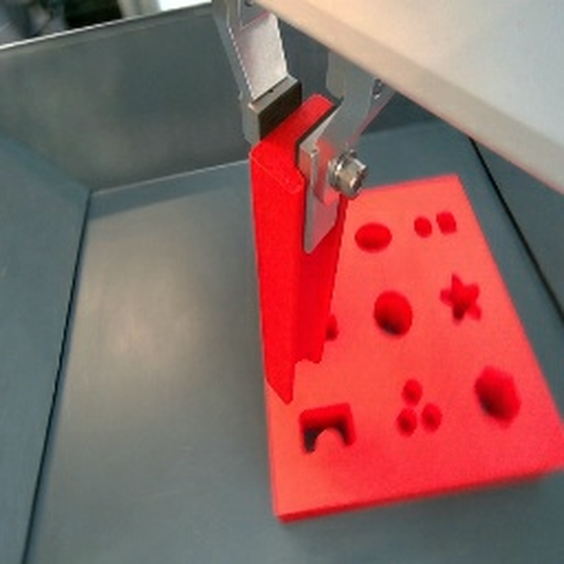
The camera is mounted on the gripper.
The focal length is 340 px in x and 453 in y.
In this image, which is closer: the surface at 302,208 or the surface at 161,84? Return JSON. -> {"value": "surface at 302,208"}
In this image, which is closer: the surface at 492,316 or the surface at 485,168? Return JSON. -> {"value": "surface at 492,316"}
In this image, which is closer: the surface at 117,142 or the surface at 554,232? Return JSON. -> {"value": "surface at 554,232"}
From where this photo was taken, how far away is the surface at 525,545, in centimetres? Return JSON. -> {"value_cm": 27.7}
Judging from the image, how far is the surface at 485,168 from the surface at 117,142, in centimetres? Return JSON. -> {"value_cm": 48.3}
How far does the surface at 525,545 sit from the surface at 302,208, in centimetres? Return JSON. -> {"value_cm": 30.1}
